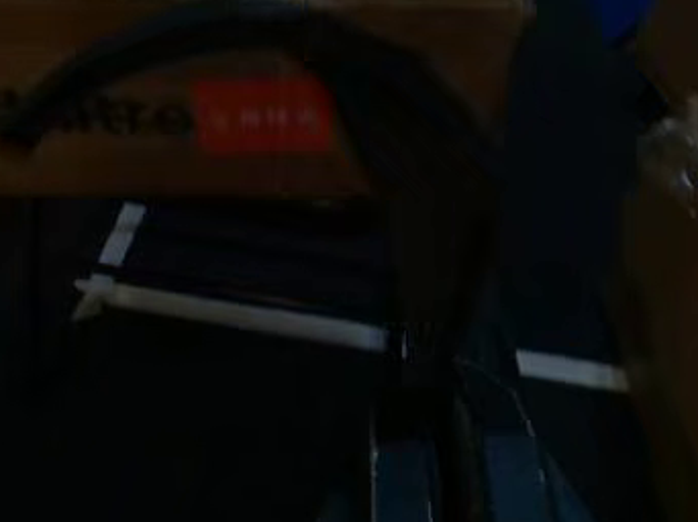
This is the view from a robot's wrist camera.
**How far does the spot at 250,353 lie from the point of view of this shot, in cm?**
I'd say 93.8 cm.

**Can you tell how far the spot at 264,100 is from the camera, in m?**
About 0.509 m.

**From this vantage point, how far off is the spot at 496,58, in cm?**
Close to 50.1 cm.

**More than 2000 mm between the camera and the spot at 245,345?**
Nope

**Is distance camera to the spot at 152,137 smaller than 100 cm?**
Yep

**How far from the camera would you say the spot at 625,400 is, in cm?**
About 92.7 cm from the camera.

